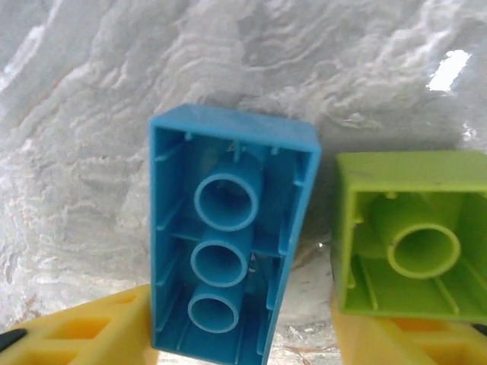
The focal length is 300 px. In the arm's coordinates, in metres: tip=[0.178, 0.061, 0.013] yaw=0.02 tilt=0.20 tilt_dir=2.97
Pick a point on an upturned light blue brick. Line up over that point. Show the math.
Upturned light blue brick: pixel (228, 229)
Going straight down, the gripper lands at: (247, 295)
Gap right in the picture ≈ 0.000 m
Gap up in the picture ≈ 0.035 m
Picture right, in the arm's axes = (cos(yaw), sin(yaw)) = (cos(0.02), sin(0.02)) = (1.000, 0.020)
Picture up, in the arm's axes = (-sin(yaw), cos(yaw)) = (-0.020, 1.000)
Move = gap right × picture right + gap up × picture up = 0.000 × (1.000, 0.020) + 0.035 × (-0.020, 1.000) = (-0.001, 0.035) m
Goal = tip + move = (0.178, 0.061) + (-0.001, 0.035) = (0.177, 0.096) m
Distance to move = √((-0.001)² + 0.035²) = 0.035 m
Lined up before the move (within 0.02 m)? 0.035 ≥ 0.02, so no
